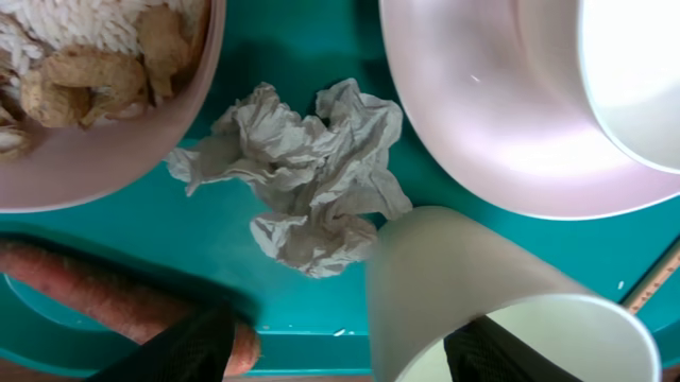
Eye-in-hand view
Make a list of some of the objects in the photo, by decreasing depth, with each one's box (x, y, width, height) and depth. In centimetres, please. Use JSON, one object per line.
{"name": "teal tray", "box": [0, 0, 680, 377], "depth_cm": 15.7}
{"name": "carrot", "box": [0, 239, 260, 138], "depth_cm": 14.9}
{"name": "pink plate", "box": [381, 0, 299, 220], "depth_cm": 13.4}
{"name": "crumpled white tissue", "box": [166, 79, 246, 199], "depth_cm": 12.4}
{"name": "pink plate", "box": [0, 0, 226, 212], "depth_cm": 10.0}
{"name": "brown meat piece", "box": [42, 46, 104, 80], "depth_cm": 10.0}
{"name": "brown meat piece", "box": [138, 5, 52, 93], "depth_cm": 9.8}
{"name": "brown meat piece", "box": [21, 70, 69, 57], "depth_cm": 9.7}

